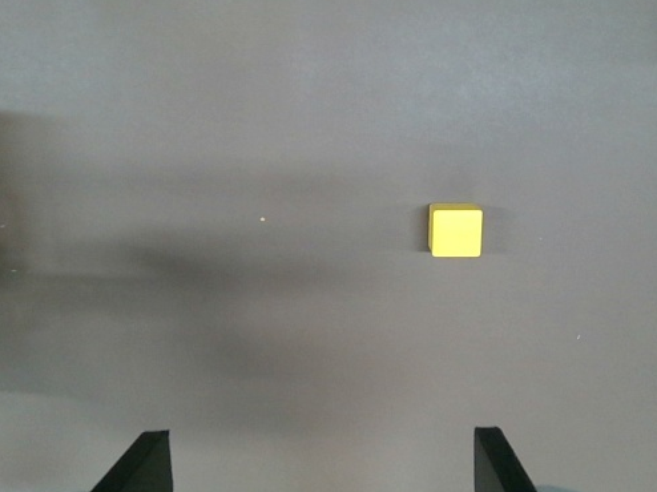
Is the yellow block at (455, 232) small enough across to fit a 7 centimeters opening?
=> yes
